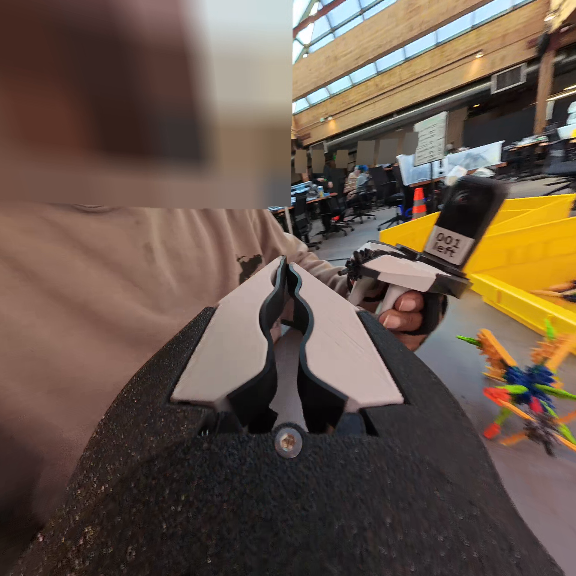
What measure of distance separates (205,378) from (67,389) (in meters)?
0.205

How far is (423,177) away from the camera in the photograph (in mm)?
2547

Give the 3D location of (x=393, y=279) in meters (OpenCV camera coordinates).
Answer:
(0.072, -0.006, 0.164)

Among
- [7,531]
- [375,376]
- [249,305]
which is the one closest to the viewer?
[375,376]

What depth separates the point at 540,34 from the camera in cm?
474.8

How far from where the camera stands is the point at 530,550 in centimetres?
4.2

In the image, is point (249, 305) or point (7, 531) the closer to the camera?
point (249, 305)

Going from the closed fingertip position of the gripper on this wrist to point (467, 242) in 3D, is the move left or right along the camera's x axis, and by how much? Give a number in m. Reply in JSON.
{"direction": "right", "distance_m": 0.177}

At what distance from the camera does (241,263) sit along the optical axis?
371 mm

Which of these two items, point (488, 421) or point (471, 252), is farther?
point (471, 252)

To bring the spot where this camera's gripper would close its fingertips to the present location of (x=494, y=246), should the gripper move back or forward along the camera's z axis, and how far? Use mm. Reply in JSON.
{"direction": "forward", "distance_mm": 205}

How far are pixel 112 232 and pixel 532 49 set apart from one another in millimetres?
8421

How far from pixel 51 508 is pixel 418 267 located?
372 mm

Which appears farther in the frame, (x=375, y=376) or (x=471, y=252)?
(x=471, y=252)

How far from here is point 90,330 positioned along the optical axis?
0.690ft

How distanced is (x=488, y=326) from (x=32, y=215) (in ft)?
1.678

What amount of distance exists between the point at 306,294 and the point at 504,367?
0.742 ft

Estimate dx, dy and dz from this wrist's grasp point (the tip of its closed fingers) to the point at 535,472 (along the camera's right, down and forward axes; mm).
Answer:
(177, 146, 20)

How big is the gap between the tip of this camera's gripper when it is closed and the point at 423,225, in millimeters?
588

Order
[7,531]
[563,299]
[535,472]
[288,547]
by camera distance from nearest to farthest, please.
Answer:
[288,547], [535,472], [7,531], [563,299]

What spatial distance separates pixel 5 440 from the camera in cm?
17.8

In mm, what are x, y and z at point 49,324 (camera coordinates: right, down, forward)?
(-189, 29, 192)

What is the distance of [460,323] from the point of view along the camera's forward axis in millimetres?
349

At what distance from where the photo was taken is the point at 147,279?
0.828 ft

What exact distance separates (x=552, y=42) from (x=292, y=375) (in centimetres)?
813.3

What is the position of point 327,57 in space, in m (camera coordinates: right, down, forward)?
(0.715, -4.172, 4.379)

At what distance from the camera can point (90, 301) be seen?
0.700 ft
